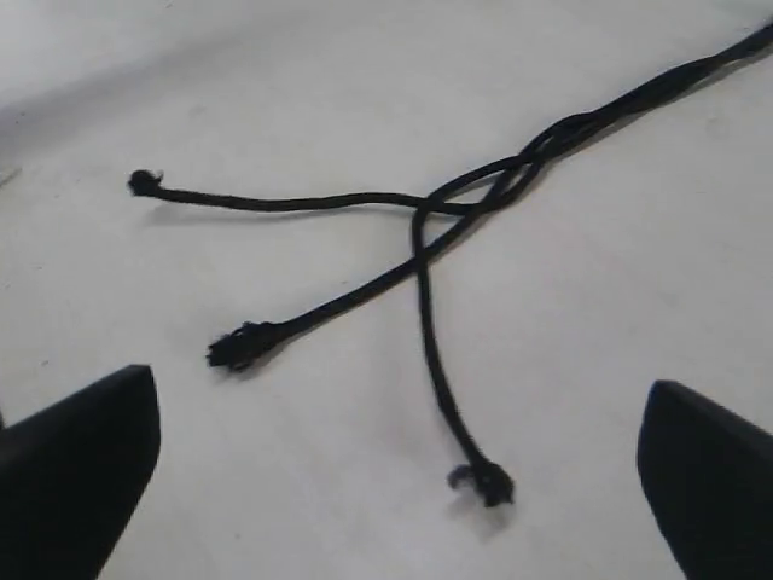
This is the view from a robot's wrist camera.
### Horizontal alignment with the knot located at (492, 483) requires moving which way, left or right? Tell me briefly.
My answer: right.

